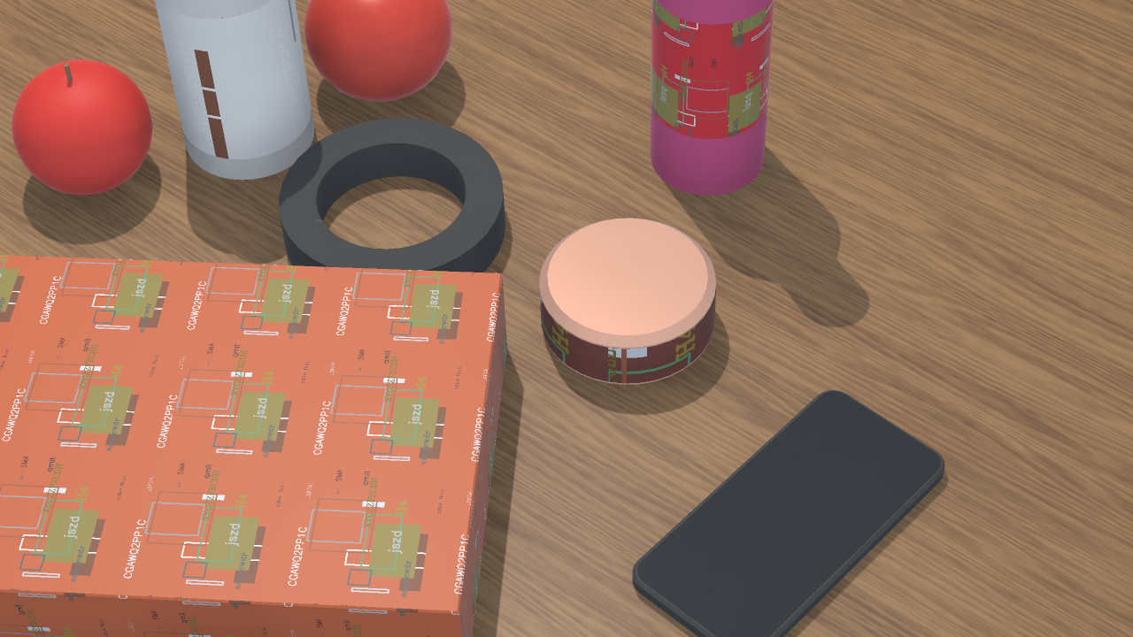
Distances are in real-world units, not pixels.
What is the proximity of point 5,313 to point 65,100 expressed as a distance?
136 millimetres

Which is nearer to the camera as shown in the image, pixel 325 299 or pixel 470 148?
pixel 325 299

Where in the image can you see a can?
(628, 301)

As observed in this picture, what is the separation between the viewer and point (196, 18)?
103.7cm

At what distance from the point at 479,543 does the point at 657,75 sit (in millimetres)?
268

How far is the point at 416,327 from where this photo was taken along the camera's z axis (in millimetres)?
972

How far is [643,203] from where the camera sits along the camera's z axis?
1099mm

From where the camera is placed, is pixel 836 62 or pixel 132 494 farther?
pixel 836 62

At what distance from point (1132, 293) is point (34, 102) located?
557mm

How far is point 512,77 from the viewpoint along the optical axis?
116.7cm

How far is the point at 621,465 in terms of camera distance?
3.229ft

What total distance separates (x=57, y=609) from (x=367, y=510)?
0.135 metres

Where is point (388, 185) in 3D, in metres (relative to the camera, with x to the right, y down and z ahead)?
(-0.094, -0.070, 1.112)

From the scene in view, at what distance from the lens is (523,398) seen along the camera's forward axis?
1013 mm

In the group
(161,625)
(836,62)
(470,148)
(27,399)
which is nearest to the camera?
(161,625)

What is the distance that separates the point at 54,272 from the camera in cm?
100.1

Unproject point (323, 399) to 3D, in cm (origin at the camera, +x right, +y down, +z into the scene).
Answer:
(-10.8, 3.6, 94.5)

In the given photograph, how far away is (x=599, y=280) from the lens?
1.015 meters
